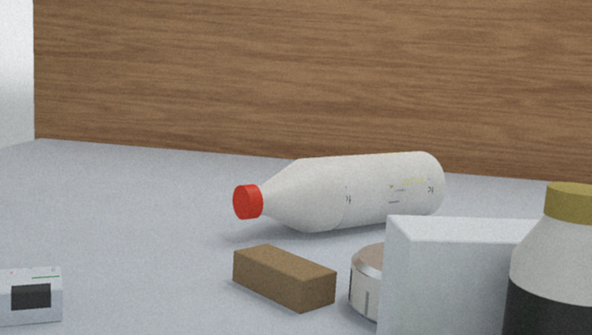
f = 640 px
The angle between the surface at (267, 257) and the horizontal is 0°.
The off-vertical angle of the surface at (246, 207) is 1°.
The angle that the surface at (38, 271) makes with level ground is 0°.
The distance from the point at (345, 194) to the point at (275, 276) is 17 cm.
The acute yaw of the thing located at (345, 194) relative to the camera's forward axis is 54°.
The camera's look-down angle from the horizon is 11°.
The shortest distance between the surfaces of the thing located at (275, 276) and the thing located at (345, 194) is 7 cm.
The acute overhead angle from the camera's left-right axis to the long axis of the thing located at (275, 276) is 47°.
